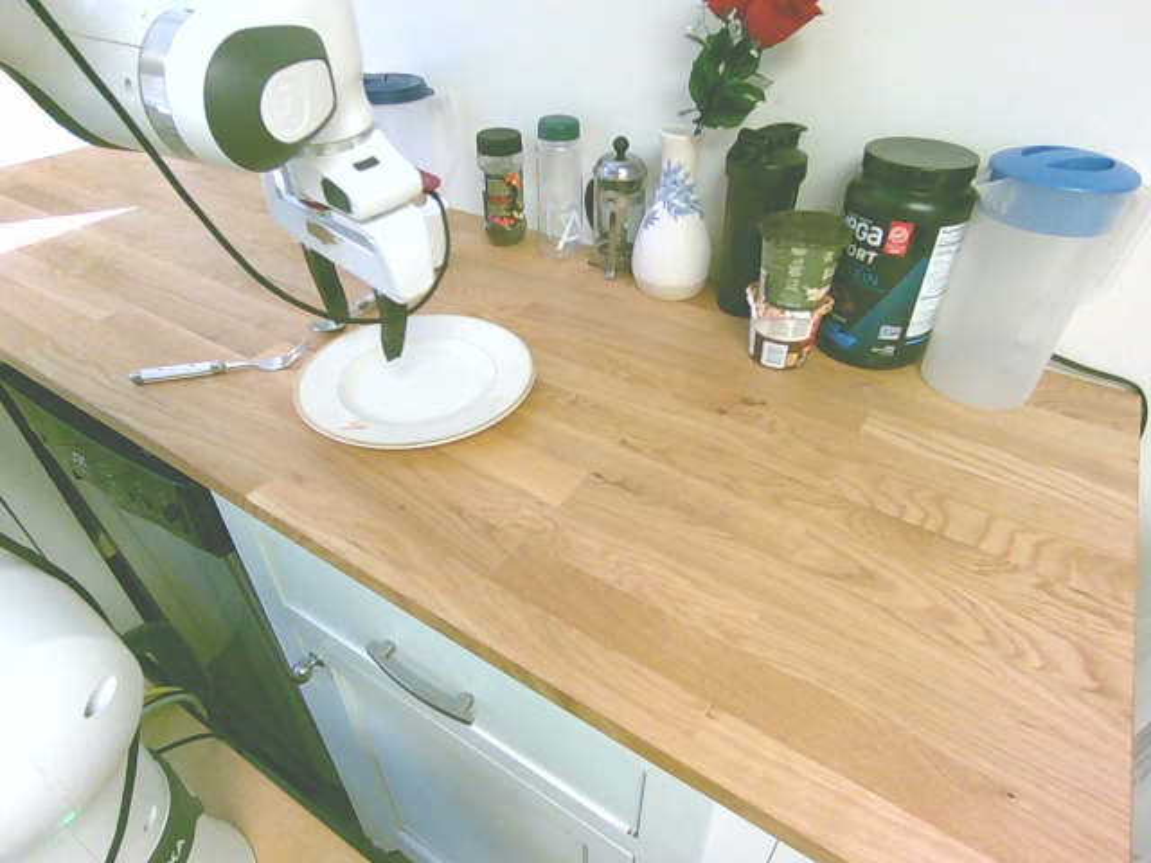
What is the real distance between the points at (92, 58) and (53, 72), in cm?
2.6
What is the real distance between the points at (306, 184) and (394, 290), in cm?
10.2
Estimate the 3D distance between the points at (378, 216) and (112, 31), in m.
0.191
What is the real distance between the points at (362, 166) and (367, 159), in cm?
1.1
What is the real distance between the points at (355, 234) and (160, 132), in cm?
16.4
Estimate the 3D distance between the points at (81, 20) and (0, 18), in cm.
4.8
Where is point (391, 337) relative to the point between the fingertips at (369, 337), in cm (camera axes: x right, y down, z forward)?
3.5, 0.7, -5.2
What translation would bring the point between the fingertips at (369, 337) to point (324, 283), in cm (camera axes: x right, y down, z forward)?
-3.7, -4.9, -2.4
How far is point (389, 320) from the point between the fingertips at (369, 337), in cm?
7.8
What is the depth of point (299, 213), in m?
0.630
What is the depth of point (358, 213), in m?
0.535
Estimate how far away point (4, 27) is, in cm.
39.7
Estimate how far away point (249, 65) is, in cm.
42.1
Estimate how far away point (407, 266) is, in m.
0.574
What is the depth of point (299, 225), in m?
0.643
